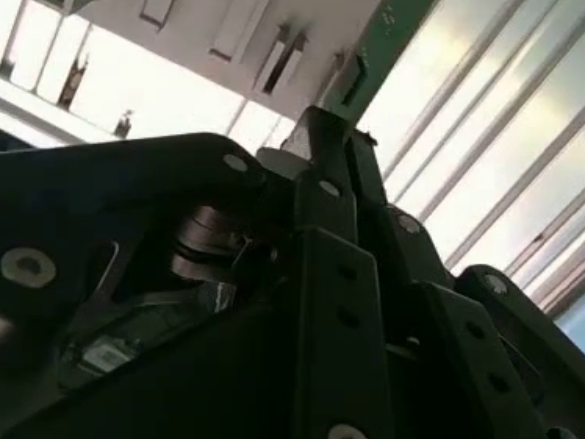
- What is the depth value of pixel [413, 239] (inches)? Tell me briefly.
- Close to 5.0 in.
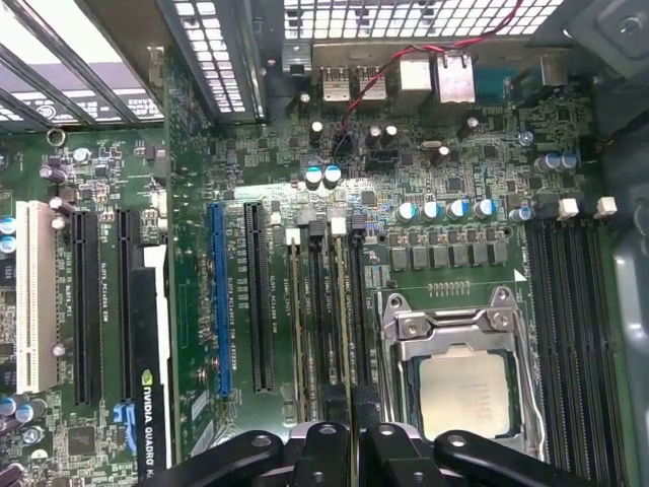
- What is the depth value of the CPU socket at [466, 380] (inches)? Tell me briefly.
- Close to 7.6 in.
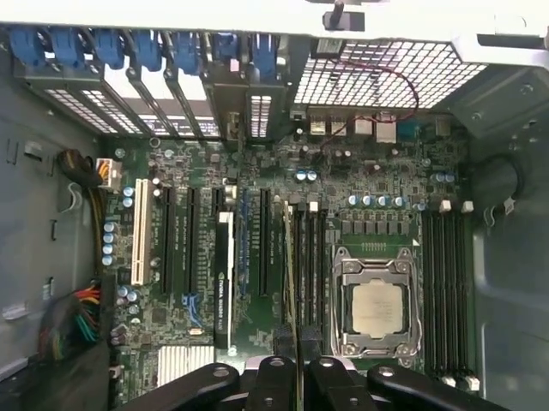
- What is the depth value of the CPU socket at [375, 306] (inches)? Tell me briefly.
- Close to 11.2 in.
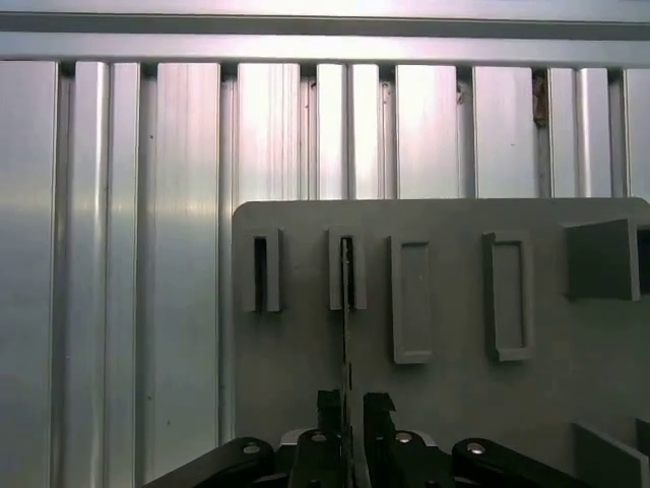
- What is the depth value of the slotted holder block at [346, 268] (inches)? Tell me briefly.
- Close to 6.7 in.
